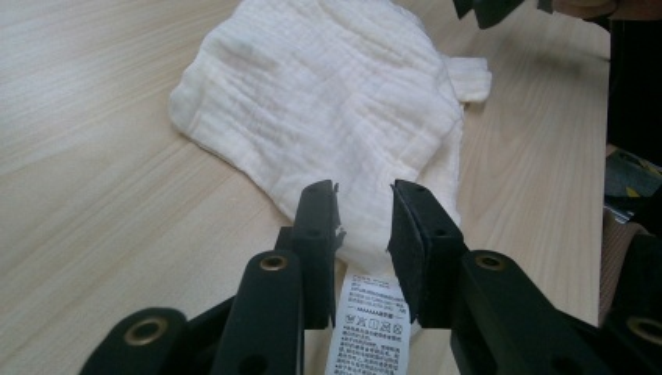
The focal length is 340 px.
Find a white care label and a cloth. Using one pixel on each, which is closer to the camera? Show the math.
White care label: at (369, 350), depth ~ 13.5 cm
Cloth: at (317, 96), depth ~ 18.3 cm
Comparison: 13.5 < 18.3
Closer: white care label
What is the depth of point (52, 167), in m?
0.158
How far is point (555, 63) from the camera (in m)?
0.333
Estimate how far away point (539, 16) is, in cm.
40.4
